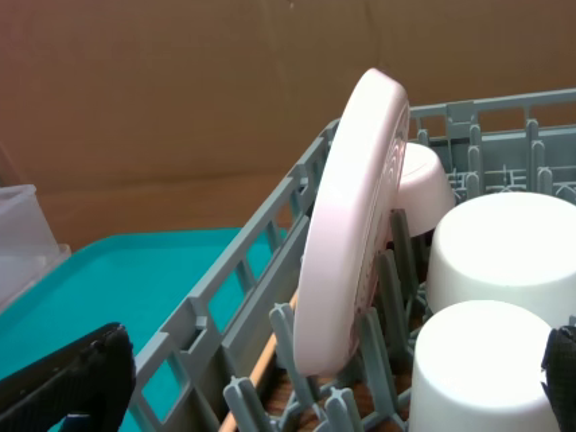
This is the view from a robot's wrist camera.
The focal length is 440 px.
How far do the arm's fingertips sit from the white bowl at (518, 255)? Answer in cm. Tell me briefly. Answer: roughly 18.2 cm
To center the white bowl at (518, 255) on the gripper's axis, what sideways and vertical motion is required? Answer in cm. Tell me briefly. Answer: Move the gripper 10.0 cm right and 6.5 cm down.
